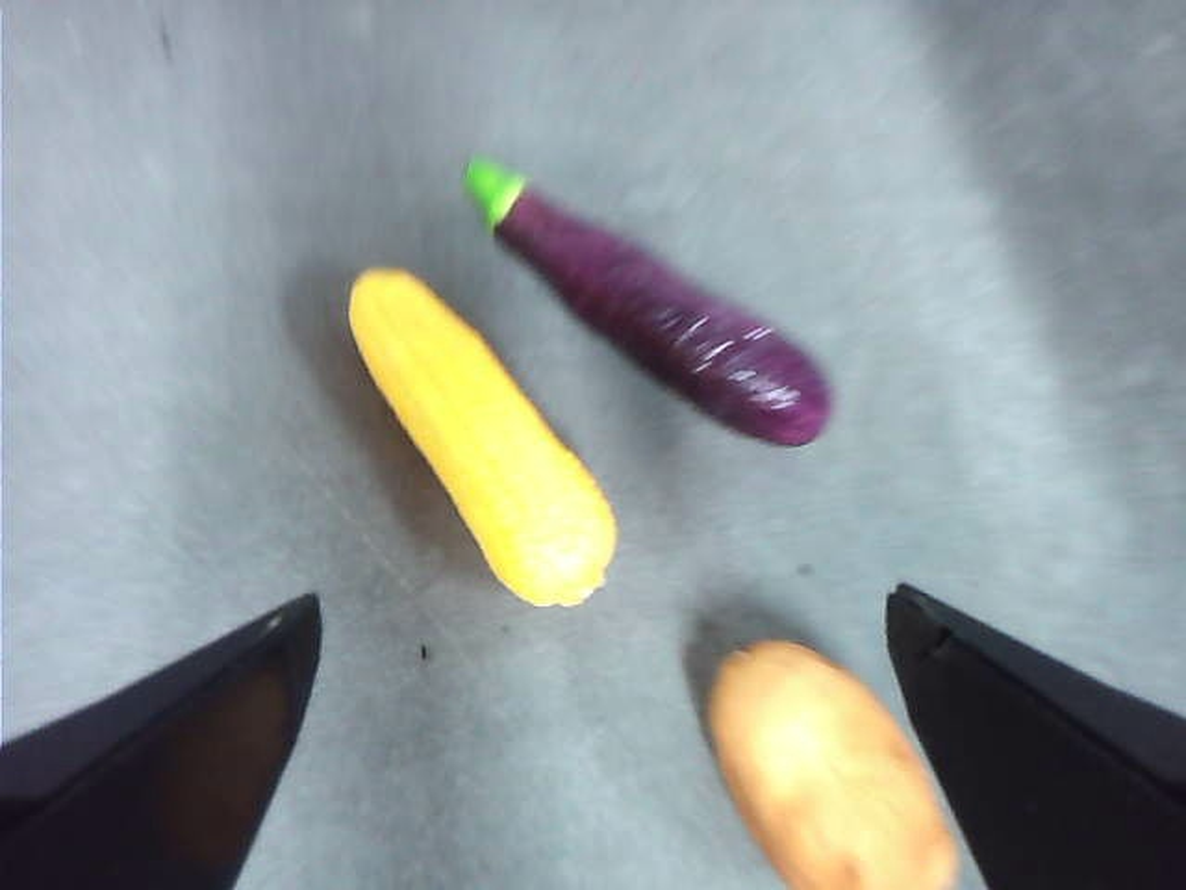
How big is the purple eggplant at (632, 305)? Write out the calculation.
Physical span: about 15.2 cm
Endpoints: (485, 218), (826, 421)
Span in pixels = sqrt((826 - 485)^2 + (421 - 218)^2) = 397 px
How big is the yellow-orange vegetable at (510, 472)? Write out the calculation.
Physical span: about 13.7 cm
Endpoints: (384, 269), (587, 595)
Span in pixels = sqrt((587 - 384)^2 + (595 - 269)^2) = 384 px
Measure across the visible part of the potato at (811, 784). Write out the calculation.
Physical span: about 5.6 cm
Endpoints: (744, 818), (904, 738)
Span in pixels = sqrt((904 - 744)^2 + (818 - 738)^2) = 179 px
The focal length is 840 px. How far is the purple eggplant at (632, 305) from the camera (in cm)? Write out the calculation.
Depth = focal length * physical span / span in pixels = 840 * 15.2 / 397 = 32.2 cm
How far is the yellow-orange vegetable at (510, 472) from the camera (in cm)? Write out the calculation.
Depth = focal length * physical span / span in pixels = 840 * 13.7 / 384 = 30.0 cm
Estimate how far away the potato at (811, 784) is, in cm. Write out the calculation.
Depth = focal length * physical span / span in pixels = 840 * 5.6 / 179 = 26.3 cm
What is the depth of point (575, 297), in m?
0.32
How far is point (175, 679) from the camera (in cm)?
10.0
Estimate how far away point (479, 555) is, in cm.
30.4
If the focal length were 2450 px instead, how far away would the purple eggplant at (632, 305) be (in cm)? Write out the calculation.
Depth = focal length * physical span / span in pixels = 2450 * 15.2 / 397 = 93.8 cm
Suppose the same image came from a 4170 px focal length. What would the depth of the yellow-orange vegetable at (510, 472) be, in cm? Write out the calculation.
Depth = focal length * physical span / span in pixels = 4170 * 13.7 / 384 = 148.8 cm
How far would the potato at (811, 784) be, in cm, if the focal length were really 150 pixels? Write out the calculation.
Depth = focal length * physical span / span in pixels = 150 * 5.6 / 179 = 4.7 cm
